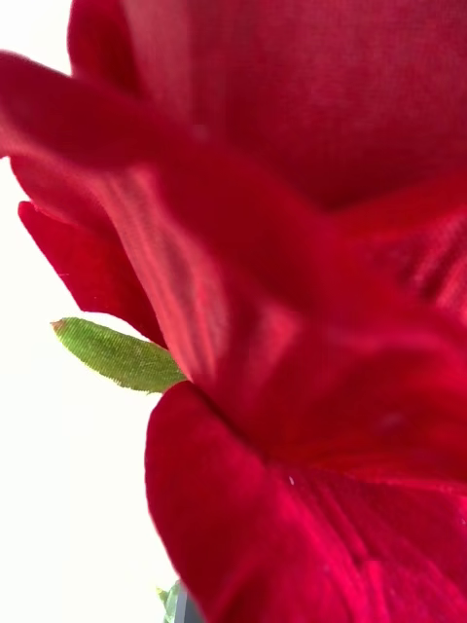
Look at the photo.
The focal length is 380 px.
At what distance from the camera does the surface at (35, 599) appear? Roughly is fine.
22 cm
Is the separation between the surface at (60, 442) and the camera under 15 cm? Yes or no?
no
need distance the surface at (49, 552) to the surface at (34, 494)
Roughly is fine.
5 cm
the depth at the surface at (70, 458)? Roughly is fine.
20 cm
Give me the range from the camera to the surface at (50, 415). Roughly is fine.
18 cm
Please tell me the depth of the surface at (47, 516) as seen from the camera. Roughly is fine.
20 cm
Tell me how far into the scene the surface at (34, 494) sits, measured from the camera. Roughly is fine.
19 cm
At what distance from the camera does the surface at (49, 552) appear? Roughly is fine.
21 cm
